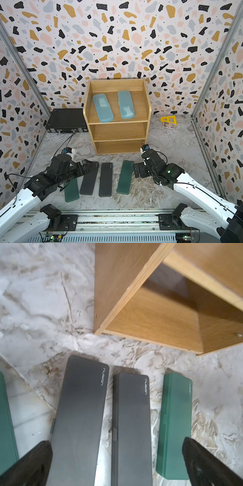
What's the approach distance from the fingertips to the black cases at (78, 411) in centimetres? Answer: 8.8 cm
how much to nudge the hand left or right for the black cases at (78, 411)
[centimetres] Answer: left 5.6 cm
